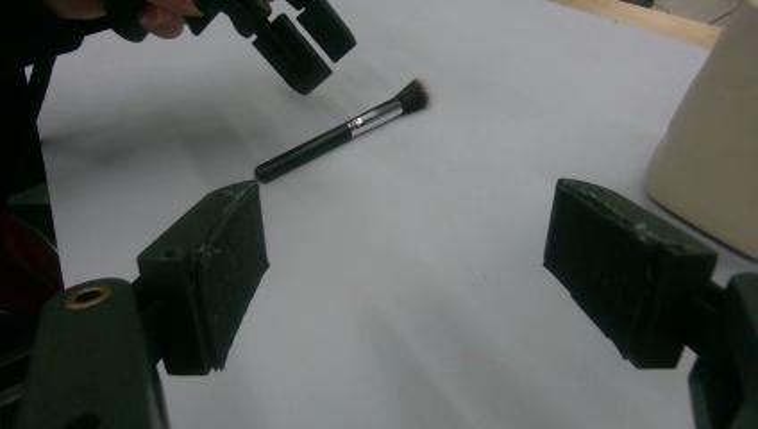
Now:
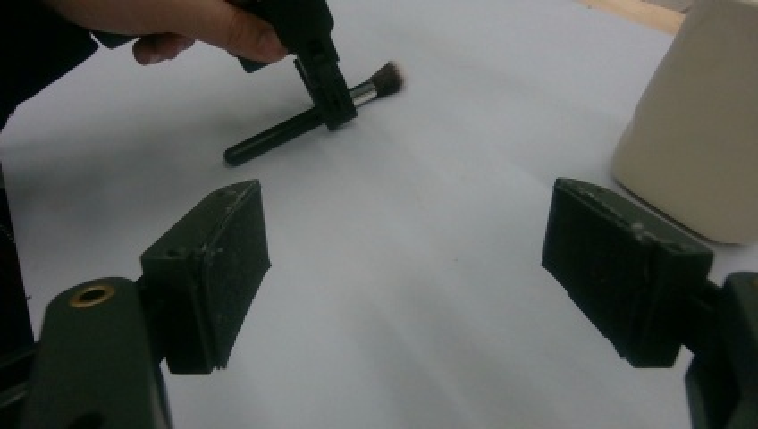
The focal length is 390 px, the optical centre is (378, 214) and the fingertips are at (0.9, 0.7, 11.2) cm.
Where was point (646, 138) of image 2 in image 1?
[682, 154]
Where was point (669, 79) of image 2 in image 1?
[706, 94]
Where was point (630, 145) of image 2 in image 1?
[664, 161]
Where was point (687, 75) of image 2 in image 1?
[726, 91]
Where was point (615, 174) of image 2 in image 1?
[649, 190]
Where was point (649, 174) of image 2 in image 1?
[686, 190]
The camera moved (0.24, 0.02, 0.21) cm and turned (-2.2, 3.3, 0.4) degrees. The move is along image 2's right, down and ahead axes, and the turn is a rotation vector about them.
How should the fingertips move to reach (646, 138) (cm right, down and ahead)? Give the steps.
Same point in image 1: (682, 154)
Lens distortion: small
With the camera's turn undone = (682, 154) rotated by (2.2, -3.3, -0.4) degrees = (649, 139)
Parallax in x = 649 − 646 = 3 px, too small to triangulate
Depth by eye ≈ 19.6 cm
Right of the camera = (x − centre x) × depth ÷ focal length = (646 − 378) × 19.6 ÷ 390 = 13.5 cm
Down from the camera = (y − centre y) × depth ÷ focal length = (138 − 214) × 19.6 ÷ 390 = -3.8 cm
Offset = (right, down, depth) − fingertips = (13.5, -3.8, 19.6) − (0.9, 0.7, 11.2) = (12.6, -4.5, 8.4) cm
Between the fingers? no
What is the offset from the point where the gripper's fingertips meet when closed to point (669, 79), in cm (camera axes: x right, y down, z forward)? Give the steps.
Same point in image 1: (706, 94)
Lens distortion: small
With the camera's turn undone = (706, 94) rotated by (2.2, -3.3, -0.4) degrees = (672, 81)
Parallax in x = 672 − 669 = 3 px, too small to triangulate
Depth by eye ≈ 17.5 cm
Right of the camera = (x − centre x) × depth ÷ focal length = (669 − 378) × 17.5 ÷ 390 = 13.1 cm
Down from the camera = (y − centre y) × depth ÷ focal length = (79 − 214) × 17.5 ÷ 390 = -6.1 cm
Offset = (right, down, depth) − fingertips = (13.1, -6.1, 17.5) − (0.9, 0.7, 11.2) = (12.2, -6.8, 6.3) cm
Between the fingers? no
